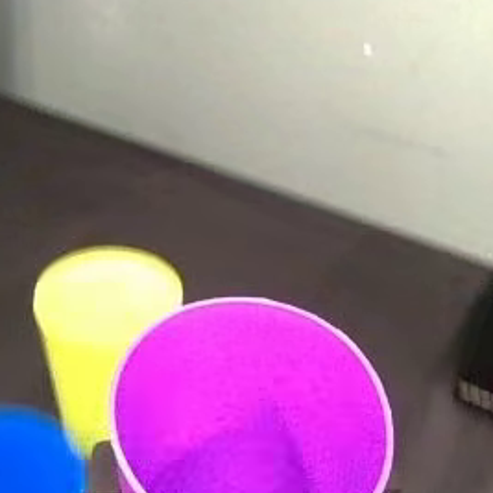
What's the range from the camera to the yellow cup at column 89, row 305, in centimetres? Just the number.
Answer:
32.1
